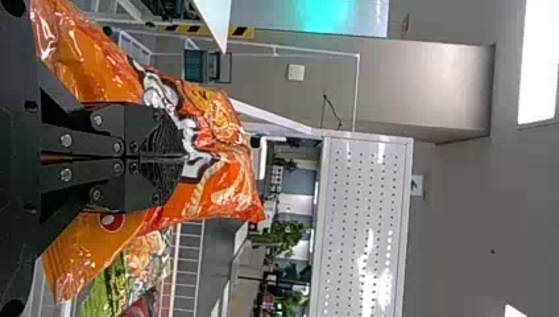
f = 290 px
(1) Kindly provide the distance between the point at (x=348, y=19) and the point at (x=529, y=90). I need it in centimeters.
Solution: Around 137.8 cm, point to point.
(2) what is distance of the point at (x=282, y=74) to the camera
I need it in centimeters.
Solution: Maybe 225.9 cm.
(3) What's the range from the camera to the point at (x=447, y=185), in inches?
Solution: Somewhere near 104.9 in.
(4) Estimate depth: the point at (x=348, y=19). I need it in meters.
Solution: Looks like 2.366 m.
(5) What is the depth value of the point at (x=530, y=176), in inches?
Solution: The camera is 69.4 in from the point at (x=530, y=176).
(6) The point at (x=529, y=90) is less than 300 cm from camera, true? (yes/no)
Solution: Yes
